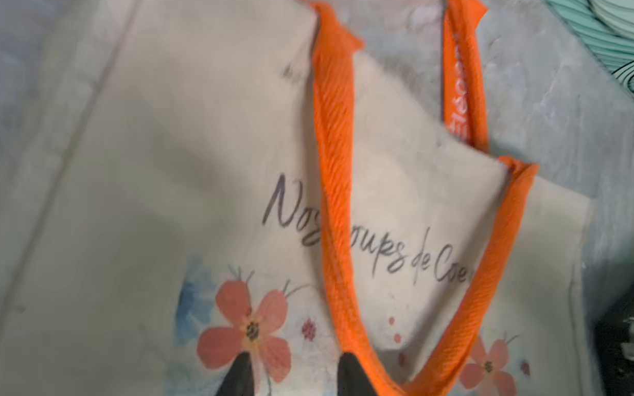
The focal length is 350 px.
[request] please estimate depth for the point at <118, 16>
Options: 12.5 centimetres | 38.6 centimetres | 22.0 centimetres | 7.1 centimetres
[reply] 12.5 centimetres
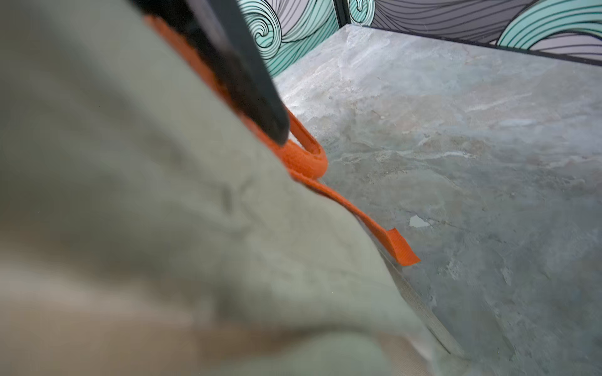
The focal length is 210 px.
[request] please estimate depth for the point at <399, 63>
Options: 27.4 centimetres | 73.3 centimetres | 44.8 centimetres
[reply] 44.8 centimetres
